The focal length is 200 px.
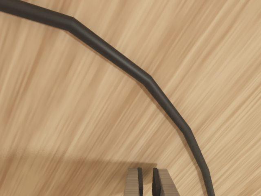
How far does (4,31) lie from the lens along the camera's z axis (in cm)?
6.4

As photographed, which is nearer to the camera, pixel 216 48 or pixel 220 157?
pixel 216 48

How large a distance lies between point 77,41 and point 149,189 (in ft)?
0.32

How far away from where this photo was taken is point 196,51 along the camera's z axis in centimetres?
8.2

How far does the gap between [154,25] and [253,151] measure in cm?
10.4

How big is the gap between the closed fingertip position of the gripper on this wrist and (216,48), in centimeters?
7.6

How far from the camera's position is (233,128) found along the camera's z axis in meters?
0.11

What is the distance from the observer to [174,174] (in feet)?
0.40

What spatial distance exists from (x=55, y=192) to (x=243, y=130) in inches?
4.25

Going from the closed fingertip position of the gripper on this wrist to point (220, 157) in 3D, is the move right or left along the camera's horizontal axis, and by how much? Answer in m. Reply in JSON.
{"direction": "right", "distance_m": 0.045}

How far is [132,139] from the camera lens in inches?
3.93

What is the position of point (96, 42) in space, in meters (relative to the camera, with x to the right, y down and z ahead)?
(-0.011, -0.018, 0.067)

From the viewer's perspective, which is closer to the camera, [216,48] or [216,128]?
[216,48]

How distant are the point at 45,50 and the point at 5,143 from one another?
46 mm

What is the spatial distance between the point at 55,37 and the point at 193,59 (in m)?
0.05

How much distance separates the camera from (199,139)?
0.360 feet

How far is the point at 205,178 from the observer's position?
122 mm

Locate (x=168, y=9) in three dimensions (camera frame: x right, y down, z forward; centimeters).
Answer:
(1.3, -3.1, 7.1)

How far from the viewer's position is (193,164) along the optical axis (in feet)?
0.40

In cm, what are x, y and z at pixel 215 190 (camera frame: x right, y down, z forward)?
(5.9, 6.4, 14.0)

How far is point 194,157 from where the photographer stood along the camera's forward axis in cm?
11.7

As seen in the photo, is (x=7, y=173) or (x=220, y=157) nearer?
(x=7, y=173)

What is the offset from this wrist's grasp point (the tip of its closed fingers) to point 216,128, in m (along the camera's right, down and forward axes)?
(0.037, -0.029, -0.005)

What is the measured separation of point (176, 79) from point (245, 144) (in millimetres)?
69
